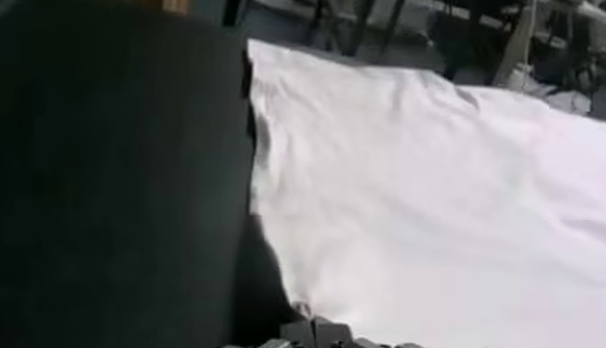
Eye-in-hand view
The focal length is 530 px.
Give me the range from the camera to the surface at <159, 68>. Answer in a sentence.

I'd say 18.5 in.

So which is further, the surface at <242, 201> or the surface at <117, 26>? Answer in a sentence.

My answer is the surface at <117, 26>.

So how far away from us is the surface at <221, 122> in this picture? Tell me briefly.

16.6 in from the camera.

